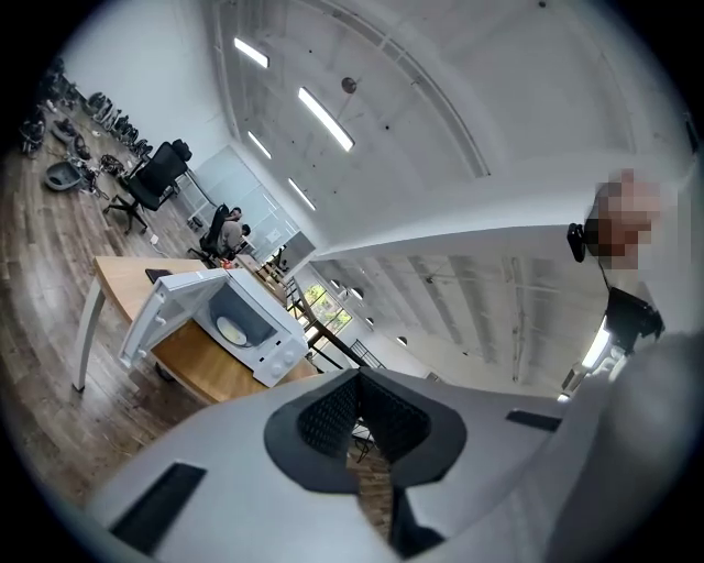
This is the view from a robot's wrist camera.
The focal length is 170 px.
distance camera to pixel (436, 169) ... 1973 millimeters
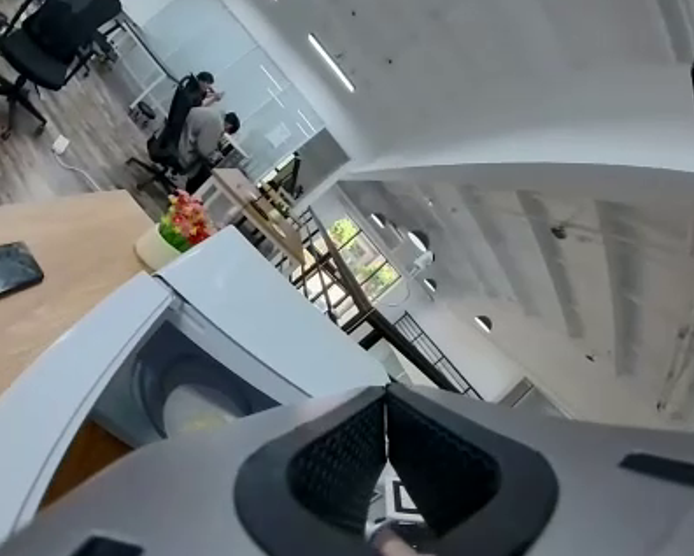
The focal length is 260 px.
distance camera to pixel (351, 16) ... 3021 millimeters
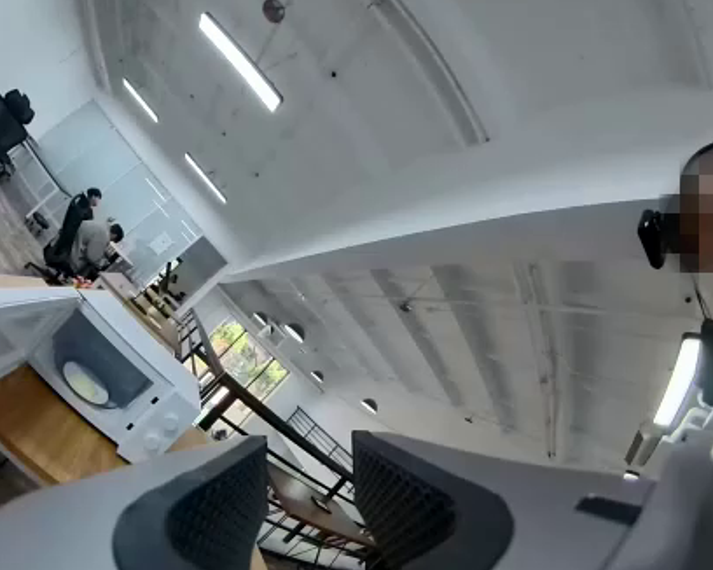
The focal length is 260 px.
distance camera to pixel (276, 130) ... 3337 millimeters
